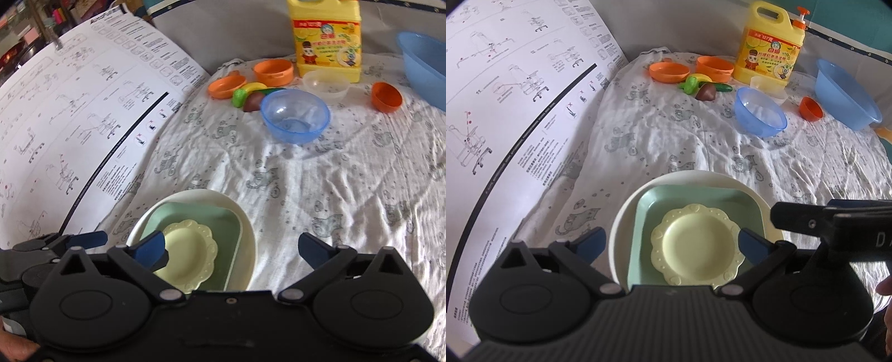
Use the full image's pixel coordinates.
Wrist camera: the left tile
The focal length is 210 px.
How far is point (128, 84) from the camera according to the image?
43.7 cm

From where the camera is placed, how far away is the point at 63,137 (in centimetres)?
32.7

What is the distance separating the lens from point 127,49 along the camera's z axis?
0.45 m

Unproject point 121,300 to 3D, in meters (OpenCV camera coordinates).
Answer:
(-0.032, 0.034, 0.048)

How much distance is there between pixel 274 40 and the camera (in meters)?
0.47

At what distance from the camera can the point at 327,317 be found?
0.139ft

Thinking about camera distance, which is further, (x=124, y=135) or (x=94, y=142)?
(x=124, y=135)

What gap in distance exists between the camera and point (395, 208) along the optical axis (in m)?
0.19

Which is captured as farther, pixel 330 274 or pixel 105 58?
pixel 105 58

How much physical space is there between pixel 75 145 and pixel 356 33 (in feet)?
2.01

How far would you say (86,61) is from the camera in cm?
37.9

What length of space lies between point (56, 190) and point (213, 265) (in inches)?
13.75

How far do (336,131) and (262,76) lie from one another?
8.21 inches

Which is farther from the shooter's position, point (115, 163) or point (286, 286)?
point (115, 163)

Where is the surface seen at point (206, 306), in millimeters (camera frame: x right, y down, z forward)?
(-7, 35, 51)

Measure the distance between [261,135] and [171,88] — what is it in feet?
1.12

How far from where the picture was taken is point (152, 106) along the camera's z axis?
462 millimetres
